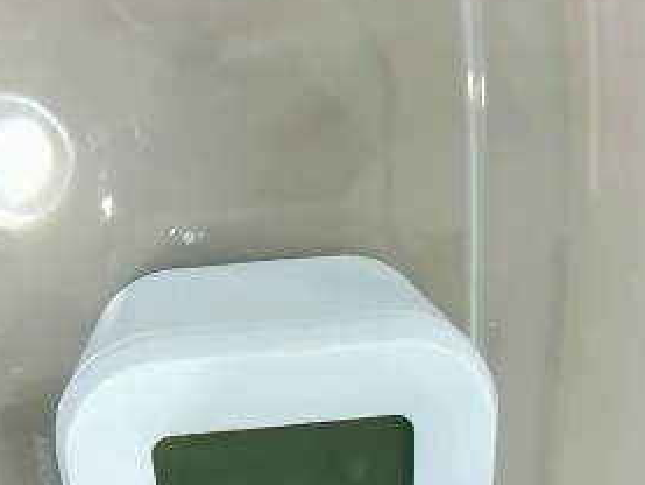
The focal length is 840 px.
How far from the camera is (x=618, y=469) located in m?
0.19

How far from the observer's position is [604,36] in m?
0.16

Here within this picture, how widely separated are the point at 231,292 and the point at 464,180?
0.189 ft

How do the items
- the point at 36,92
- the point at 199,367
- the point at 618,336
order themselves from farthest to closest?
the point at 618,336 > the point at 36,92 > the point at 199,367

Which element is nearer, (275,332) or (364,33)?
(275,332)

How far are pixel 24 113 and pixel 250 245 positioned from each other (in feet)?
0.17

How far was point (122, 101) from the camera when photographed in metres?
0.16

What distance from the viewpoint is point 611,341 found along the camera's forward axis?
0.18 metres

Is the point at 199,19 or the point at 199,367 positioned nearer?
the point at 199,367

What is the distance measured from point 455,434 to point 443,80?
0.07 metres

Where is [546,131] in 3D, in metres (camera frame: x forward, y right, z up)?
(0.168, 0.045, 0.023)

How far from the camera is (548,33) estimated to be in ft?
0.54

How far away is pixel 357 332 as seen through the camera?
0.12 m

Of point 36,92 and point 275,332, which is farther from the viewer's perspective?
point 36,92

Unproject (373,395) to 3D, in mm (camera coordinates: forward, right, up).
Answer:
(124, 8, -22)

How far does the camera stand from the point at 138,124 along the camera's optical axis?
0.16 metres

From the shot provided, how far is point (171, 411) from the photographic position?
4.73 inches

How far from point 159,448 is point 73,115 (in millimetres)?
68

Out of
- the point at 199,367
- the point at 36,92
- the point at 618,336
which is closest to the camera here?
the point at 199,367

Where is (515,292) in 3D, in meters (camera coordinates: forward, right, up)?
(0.176, 0.041, -0.010)

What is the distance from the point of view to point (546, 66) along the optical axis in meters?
0.17

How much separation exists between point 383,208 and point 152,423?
6.8 centimetres
